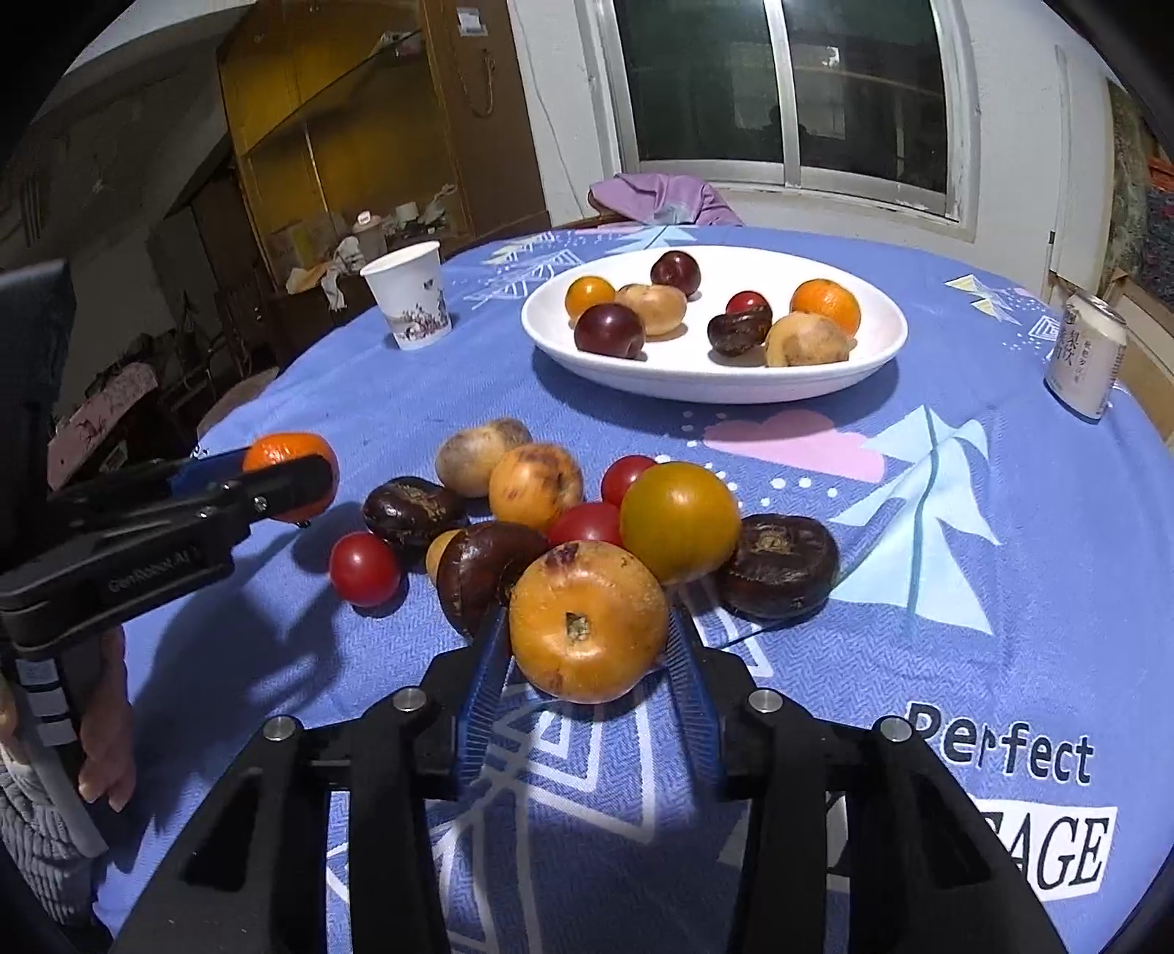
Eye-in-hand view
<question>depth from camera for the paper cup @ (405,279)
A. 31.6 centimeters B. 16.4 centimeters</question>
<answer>A</answer>
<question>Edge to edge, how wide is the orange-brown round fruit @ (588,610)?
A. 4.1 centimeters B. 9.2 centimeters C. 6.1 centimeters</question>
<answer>A</answer>
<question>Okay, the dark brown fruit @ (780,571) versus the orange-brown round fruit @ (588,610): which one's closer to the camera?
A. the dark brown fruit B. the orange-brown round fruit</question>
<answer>B</answer>
